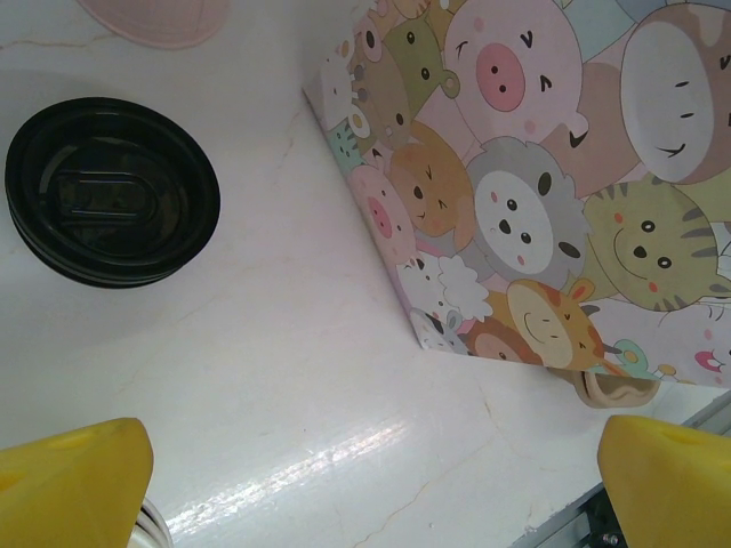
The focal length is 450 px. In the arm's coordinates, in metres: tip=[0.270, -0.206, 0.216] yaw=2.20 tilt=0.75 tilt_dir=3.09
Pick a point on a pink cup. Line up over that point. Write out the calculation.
Pink cup: pixel (158, 23)
Going straight down, the gripper lands at: (205, 366)
Error right in the image ≈ -0.035 m
Error up in the image ≈ 0.191 m
Image right, in the arm's axes = (cos(yaw), sin(yaw)) = (cos(2.20), sin(2.20)) = (-0.589, 0.808)
Image up, in the arm's axes = (-sin(yaw), cos(yaw)) = (-0.808, -0.589)
Move = error right × image right + error up × image up = -0.035 × (-0.589, 0.808) + 0.191 × (-0.808, -0.589) = (-0.134, -0.141) m
New position = tip + move = (0.270, -0.206) + (-0.134, -0.141) = (0.136, -0.347) m
Length of the move = √((-0.134)² + (-0.141)²) = 0.195 m
Already lined up (within 0.02 m)? 0.195 ≥ 0.02, so no
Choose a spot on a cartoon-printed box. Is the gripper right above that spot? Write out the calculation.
Cartoon-printed box: pixel (531, 148)
Going straight down, the gripper lands at: (205, 366)
Error right in the image ≈ 0.096 m
Error up in the image ≈ 0.095 m
Image right, in the arm's axes = (cos(yaw), sin(yaw)) = (cos(2.20), sin(2.20)) = (-0.589, 0.808)
Image up, in the arm's axes = (-sin(yaw), cos(yaw)) = (-0.808, -0.589)
Move = error right × image right + error up × image up = 0.096 × (-0.589, 0.808) + 0.095 × (-0.808, -0.589) = (-0.133, 0.022) m
New position = tip + move = (0.270, -0.206) + (-0.133, 0.022) = (0.137, -0.184) m
Length of the move = √((-0.133)² + 0.022²) = 0.135 m
Lined up (within 0.02 m)? 0.135 ≥ 0.02, so no
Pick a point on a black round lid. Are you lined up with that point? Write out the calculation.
Black round lid: pixel (112, 188)
Going straight down, the gripper lands at: (205, 366)
Error right in the image ≈ -0.053 m
Error up in the image ≈ 0.093 m
Image right, in the arm's axes = (cos(yaw), sin(yaw)) = (cos(2.20), sin(2.20)) = (-0.589, 0.808)
Image up, in the arm's axes = (-sin(yaw), cos(yaw)) = (-0.808, -0.589)
Move = error right × image right + error up × image up = -0.053 × (-0.589, 0.808) + 0.093 × (-0.808, -0.589) = (-0.044, -0.098) m
New position = tip + move = (0.270, -0.206) + (-0.044, -0.098) = (0.226, -0.304) m
Length of the move = √((-0.044)² + (-0.098)²) = 0.107 m
Lined up (within 0.02 m)? 0.107 ≥ 0.02, so no
